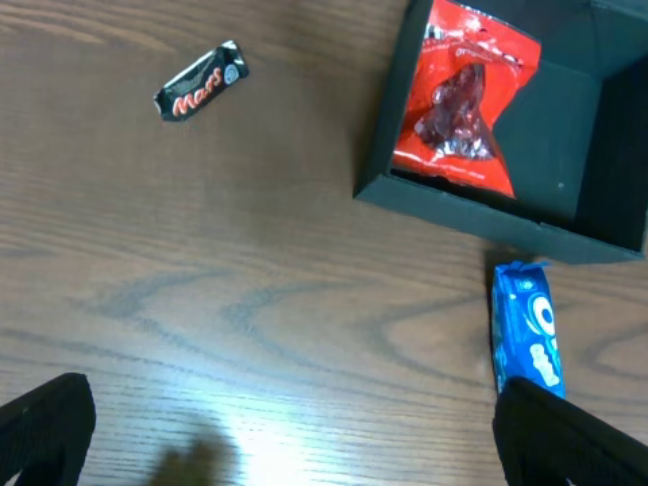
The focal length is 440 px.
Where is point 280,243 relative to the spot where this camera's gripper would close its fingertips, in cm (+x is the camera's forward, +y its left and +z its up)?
(26.8, 2.9, 3.3)

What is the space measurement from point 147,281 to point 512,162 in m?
0.329

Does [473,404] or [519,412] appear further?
[473,404]

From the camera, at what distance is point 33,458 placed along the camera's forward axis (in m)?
0.073

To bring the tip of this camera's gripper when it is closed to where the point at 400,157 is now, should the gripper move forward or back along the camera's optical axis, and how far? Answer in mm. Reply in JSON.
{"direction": "forward", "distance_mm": 250}

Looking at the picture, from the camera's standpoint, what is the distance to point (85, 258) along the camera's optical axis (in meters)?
0.335

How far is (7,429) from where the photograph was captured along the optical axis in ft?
0.217

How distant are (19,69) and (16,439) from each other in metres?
0.382

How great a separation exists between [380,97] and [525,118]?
0.134 meters

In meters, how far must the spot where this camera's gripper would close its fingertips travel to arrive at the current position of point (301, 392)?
0.273

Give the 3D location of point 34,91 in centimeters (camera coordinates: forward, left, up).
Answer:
(34.1, 23.9, 12.5)

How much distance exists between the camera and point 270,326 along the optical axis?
1.164ft

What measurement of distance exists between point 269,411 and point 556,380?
221 millimetres

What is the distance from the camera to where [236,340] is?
34.9cm

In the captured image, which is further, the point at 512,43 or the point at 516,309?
the point at 512,43

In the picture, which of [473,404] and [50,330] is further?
[473,404]

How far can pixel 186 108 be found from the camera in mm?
343

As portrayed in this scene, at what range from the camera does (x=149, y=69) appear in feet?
1.178

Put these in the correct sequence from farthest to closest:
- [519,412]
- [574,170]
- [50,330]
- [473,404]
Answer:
[574,170]
[473,404]
[50,330]
[519,412]

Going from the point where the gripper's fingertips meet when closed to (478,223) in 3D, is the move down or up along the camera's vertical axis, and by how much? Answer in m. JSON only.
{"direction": "up", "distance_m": 0.049}

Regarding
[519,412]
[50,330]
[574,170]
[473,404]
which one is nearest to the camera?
[519,412]

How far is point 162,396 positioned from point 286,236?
161 millimetres

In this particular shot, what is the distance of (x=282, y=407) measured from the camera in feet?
1.148

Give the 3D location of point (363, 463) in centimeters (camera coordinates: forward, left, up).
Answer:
(35.6, -3.1, -17.8)

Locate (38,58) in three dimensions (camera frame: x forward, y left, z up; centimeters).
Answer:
(34.5, 23.8, 15.4)

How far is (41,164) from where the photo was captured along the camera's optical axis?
337 millimetres
